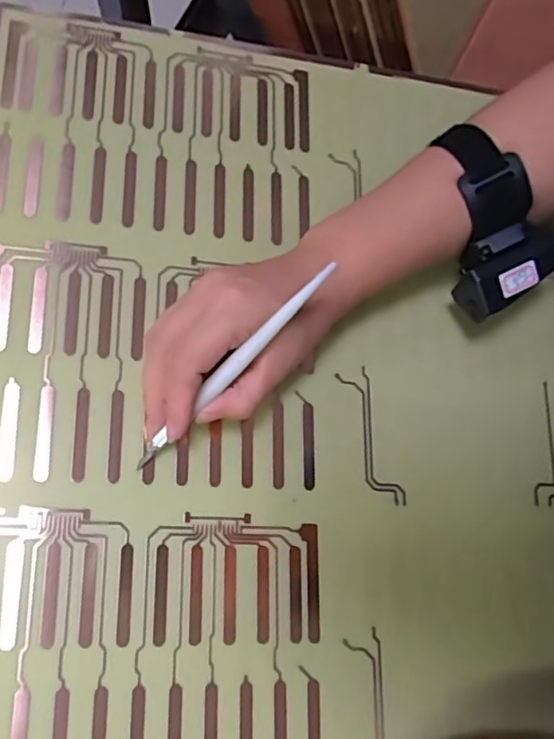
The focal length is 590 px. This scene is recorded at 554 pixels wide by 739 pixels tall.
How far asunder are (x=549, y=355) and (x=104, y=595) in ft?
1.108

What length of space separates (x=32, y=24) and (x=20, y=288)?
18.4 centimetres

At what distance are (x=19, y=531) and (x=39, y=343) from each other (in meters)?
0.105

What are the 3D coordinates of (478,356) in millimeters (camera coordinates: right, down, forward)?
(138, -7, 419)

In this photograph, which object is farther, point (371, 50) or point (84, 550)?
point (371, 50)

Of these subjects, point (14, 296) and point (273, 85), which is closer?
point (14, 296)

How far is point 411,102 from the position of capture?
1.557 ft

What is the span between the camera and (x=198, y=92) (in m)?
0.416

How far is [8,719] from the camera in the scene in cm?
27.1

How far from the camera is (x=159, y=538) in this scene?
0.318 meters

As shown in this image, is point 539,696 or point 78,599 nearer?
point 78,599

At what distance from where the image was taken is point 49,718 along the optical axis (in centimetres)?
27.6

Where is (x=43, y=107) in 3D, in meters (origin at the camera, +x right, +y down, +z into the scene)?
(-0.147, -0.163, 0.384)

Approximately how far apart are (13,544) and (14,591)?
0.024 metres

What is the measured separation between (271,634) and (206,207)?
0.265 m

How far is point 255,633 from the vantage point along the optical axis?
31.6cm

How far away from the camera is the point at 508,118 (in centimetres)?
36.1

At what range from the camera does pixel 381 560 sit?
1.149 ft

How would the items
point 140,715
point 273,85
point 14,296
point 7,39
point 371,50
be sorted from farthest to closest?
1. point 371,50
2. point 273,85
3. point 7,39
4. point 14,296
5. point 140,715

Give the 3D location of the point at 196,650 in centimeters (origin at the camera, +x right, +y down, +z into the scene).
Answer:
(-4.3, 15.1, 30.5)

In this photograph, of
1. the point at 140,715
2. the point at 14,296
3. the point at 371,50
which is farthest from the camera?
the point at 371,50

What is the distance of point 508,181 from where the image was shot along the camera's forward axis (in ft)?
1.165

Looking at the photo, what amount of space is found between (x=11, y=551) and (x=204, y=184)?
0.255 metres
